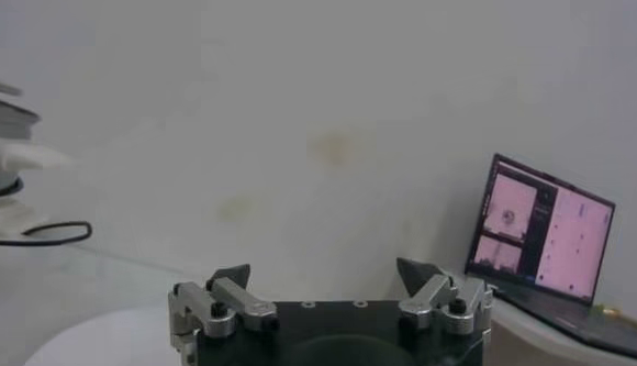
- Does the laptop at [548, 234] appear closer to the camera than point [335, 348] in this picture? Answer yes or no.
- No
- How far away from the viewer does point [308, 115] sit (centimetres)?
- Approx. 72.8 centimetres
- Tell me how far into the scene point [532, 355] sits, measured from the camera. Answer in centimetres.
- Approx. 59.5 centimetres
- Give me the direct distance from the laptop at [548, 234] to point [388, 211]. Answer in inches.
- Approx. 13.7 inches
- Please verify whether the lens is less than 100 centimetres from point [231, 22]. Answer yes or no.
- Yes
